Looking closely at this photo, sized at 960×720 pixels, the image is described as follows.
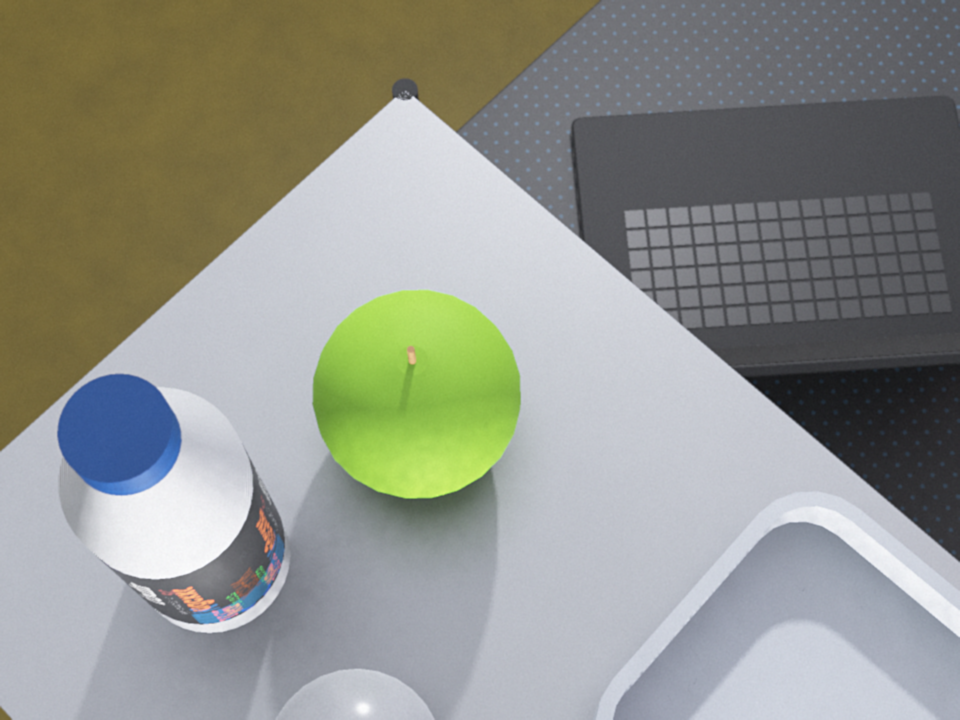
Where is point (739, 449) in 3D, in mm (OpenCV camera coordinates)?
(94, 32, 542)

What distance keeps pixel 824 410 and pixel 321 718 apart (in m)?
0.846

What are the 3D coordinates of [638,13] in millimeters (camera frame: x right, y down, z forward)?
(145, -316, 1366)

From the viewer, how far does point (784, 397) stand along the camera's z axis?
1.237 meters

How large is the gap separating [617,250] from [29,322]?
3.158 feet

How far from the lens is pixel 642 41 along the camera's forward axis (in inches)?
53.39

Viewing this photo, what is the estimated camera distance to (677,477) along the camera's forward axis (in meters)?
0.539

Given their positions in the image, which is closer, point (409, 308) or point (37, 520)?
point (409, 308)

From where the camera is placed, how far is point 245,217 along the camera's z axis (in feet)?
6.502

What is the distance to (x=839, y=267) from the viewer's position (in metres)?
1.263

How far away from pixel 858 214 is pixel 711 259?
135 millimetres

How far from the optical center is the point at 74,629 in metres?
0.521

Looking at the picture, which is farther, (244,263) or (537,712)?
(244,263)

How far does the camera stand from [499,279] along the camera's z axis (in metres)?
0.566

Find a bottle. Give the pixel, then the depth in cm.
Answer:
[170,502], 40.9 cm

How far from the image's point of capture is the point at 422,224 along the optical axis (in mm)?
575

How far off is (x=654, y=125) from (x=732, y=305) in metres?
0.180

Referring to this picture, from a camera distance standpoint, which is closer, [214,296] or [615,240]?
[214,296]
